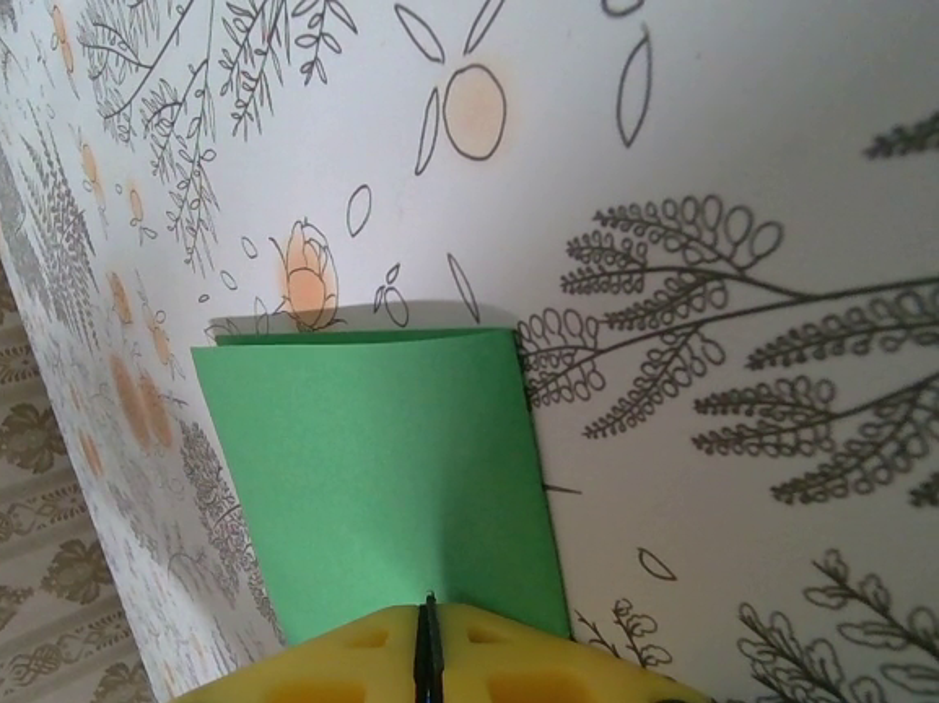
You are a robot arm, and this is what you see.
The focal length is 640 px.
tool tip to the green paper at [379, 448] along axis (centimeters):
1
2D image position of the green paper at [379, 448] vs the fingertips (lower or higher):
higher
